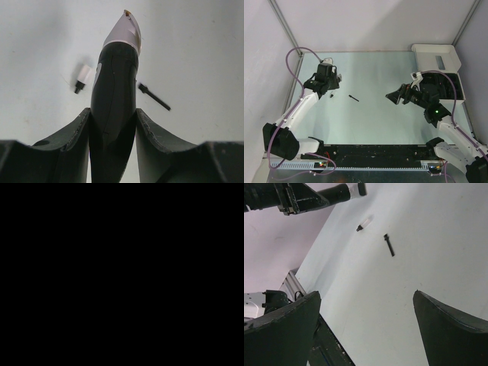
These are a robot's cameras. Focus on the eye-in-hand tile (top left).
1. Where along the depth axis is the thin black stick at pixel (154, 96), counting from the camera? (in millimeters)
About 326 millimeters.
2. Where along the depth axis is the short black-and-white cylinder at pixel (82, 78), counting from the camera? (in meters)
About 0.293 meters.
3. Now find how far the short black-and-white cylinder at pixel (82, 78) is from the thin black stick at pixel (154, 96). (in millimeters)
About 143 millimeters.
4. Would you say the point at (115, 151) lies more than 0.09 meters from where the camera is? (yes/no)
Yes.
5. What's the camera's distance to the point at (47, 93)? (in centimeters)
About 30.0 centimeters.
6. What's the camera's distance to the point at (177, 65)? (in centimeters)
About 33.1 centimeters.
